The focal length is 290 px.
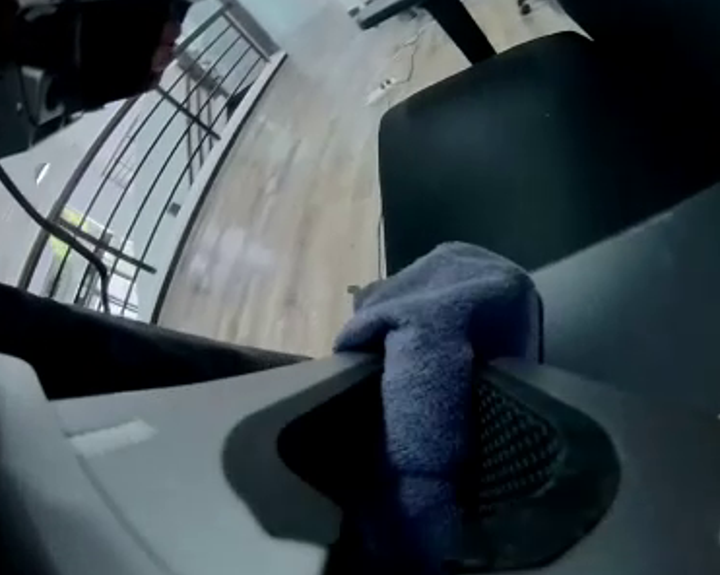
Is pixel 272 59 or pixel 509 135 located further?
pixel 272 59

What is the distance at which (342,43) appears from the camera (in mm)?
2149

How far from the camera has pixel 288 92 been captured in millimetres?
2384

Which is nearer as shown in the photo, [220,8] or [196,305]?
[196,305]

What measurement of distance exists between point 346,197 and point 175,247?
1.855m

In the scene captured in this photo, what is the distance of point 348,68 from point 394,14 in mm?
1893

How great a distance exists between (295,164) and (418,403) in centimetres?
183.6

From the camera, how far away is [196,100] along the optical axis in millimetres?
2654

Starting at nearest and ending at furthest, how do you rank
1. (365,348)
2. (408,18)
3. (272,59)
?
(365,348) → (408,18) → (272,59)

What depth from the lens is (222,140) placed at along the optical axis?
2737 millimetres

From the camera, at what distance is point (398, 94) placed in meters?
1.324

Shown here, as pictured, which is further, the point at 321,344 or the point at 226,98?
the point at 226,98

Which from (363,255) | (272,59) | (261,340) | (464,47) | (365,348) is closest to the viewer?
(365,348)

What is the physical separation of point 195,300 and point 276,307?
95.2 centimetres

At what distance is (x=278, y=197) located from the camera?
1684mm

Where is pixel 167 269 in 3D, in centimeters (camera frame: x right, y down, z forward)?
(-157.9, -8.3, 234.3)

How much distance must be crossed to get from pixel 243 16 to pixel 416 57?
9.689 ft

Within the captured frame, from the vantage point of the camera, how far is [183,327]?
1.955 meters

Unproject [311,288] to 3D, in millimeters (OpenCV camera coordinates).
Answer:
(-197, 6, 1238)

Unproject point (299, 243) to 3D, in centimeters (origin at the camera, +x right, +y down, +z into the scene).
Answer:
(-28.4, -19.6, 139.2)

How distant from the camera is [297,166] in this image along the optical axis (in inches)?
66.27

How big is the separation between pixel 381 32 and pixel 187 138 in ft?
6.991

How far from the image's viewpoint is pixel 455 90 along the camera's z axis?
0.424 m
